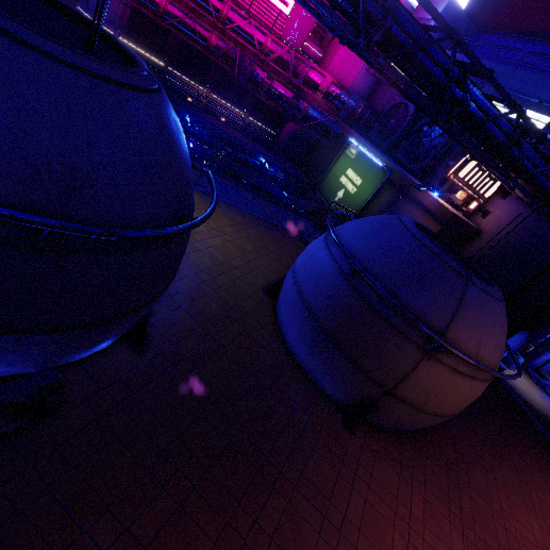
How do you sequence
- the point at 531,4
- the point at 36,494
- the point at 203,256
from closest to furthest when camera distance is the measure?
the point at 36,494 → the point at 203,256 → the point at 531,4

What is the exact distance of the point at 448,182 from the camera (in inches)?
844

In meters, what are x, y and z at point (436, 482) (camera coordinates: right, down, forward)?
(5.00, 6.48, 10.58)

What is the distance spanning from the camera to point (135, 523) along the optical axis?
5.20 m

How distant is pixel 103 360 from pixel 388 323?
7.16 m

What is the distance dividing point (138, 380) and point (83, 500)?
8.34 ft

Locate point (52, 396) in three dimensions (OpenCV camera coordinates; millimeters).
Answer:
(-3828, 2094, 5473)

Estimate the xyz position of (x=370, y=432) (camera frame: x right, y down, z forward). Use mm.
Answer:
(2961, 4943, 10566)

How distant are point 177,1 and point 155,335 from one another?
39320 millimetres

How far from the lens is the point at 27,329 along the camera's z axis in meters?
4.76

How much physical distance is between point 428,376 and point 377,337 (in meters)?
1.70

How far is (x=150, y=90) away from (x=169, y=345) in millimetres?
5641

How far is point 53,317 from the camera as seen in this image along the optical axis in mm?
4908

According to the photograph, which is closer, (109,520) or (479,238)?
(109,520)

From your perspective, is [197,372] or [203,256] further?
[203,256]

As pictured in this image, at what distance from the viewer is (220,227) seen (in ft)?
51.0

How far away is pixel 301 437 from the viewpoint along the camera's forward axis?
8738 millimetres

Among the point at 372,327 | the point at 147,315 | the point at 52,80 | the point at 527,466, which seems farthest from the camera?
the point at 527,466

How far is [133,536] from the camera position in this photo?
199 inches

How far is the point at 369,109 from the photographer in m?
34.7

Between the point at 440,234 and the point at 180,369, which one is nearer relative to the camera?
the point at 180,369

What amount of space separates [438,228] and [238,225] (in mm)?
13971

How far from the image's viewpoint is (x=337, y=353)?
32.4 ft
